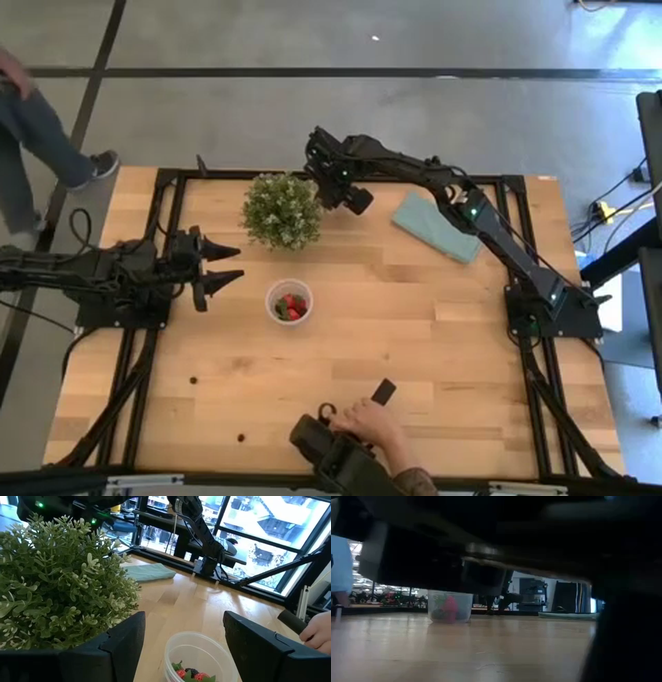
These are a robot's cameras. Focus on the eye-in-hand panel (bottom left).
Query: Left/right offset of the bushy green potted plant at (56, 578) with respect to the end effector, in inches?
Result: 4.8 inches to the left
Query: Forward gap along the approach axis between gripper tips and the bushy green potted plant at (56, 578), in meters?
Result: 0.065 meters
